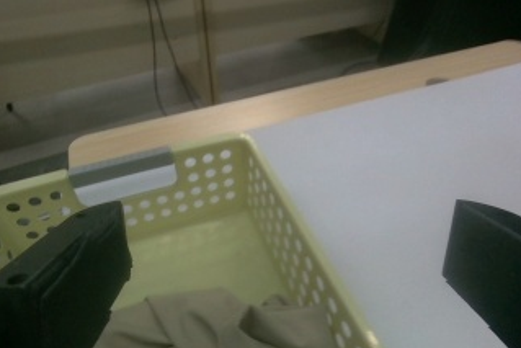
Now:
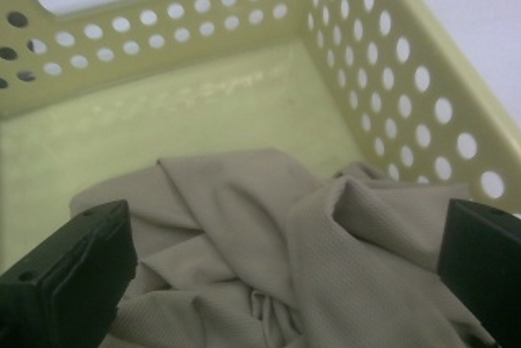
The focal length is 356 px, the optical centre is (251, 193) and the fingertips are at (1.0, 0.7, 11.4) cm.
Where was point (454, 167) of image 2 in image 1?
[319, 296]
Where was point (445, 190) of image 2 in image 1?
[313, 310]
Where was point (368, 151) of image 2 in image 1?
[287, 287]
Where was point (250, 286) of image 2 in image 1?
out of view
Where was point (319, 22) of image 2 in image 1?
[253, 203]
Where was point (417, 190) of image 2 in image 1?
[295, 310]
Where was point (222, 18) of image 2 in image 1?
[192, 201]
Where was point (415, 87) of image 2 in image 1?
[297, 249]
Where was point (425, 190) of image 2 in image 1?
[300, 310]
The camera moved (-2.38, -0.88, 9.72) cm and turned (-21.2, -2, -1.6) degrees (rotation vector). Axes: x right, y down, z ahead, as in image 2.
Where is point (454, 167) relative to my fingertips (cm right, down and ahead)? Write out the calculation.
Same point in image 1: (319, 296)
Lens distortion: small
With the camera's turn undone = (319, 296) rotated by (21.2, 2, 1.6) degrees = (328, 164)
Parallax in x = 328 - 454 = -126 px
Pixels from centre = 328 - 251 = 77 px
Depth = (focal length × move right - pixels from centre × move ahead) / parallax = (356 × (-2.38) - 77 × 9.72) / (-126) = (-847.28 - 748.44) / (-126) = -1595.72 / (-126) = 12.7 cm
Right of the camera = (x - centre x) × depth / focal length = (454 - 251) × 12.7 / 356 = 7.2 cm
Down from the camera = (y - centre y) × depth / focal length = (167 - 193) × 12.7 / 356 = -0.9 cm
From the fingertips = (right, down, depth) - fingertips = (7.2, -0.9, 12.7) - (1.0, 0.7, 11.4) = (6.2, -1.6, 1.3) cm
Between the fingers? no
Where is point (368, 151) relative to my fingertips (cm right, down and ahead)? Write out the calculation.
Same point in image 1: (287, 287)
Lens distortion: small
With the camera's turn undone = (287, 287) rotated by (21.2, 2, 1.6) degrees = (298, 154)
Parallax in x = 298 - 368 = -70 px
Pixels from centre = 298 - 251 = 47 px
Depth = (focal length × move right - pixels from centre × move ahead) / parallax = (356 × (-2.38) - 47 × 9.72) / (-70) = (-847.28 - 456.84) / (-70) = -1304.12 / (-70) = 18.6 cm
Right of the camera = (x - centre x) × depth / focal length = (368 - 251) × 18.6 / 356 = 6.1 cm
Down from the camera = (y - centre y) × depth / focal length = (151 - 193) × 18.6 / 356 = -2.2 cm
From the fingertips = (right, down, depth) - fingertips = (6.1, -2.2, 18.6) - (1.0, 0.7, 11.4) = (5.1, -2.9, 7.2) cm
Between the fingers? no
